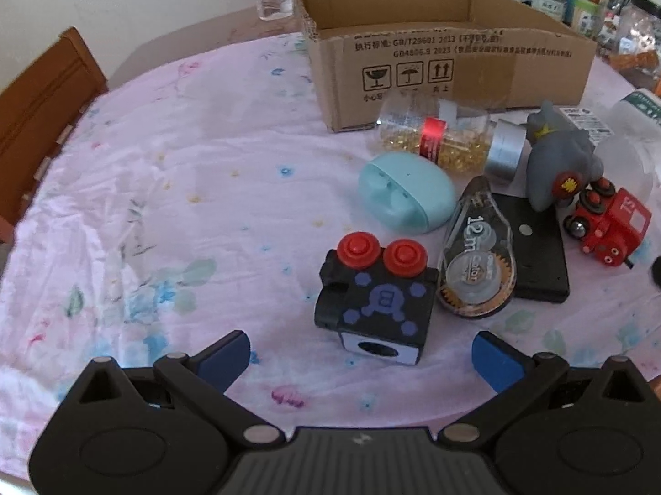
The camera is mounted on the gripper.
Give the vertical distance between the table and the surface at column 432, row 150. 2.2 cm
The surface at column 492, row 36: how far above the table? 7.4 cm
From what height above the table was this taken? 14.7 cm
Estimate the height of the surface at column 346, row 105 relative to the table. 2.4 cm
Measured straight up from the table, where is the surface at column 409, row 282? 2.6 cm
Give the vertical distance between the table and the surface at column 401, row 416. 0.0 cm
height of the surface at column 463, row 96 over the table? 2.1 cm
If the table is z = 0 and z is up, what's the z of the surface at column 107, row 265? 0.0 cm
